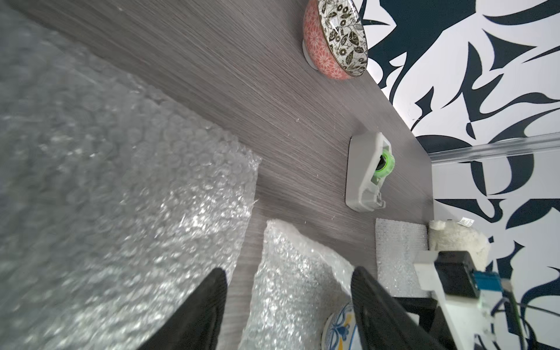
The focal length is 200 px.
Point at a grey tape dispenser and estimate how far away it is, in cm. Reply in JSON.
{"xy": [368, 172], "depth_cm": 29.6}
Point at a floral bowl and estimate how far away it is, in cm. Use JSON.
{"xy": [336, 40], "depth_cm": 30.2}
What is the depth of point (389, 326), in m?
0.062
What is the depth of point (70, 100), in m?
0.112
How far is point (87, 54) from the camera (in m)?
0.124
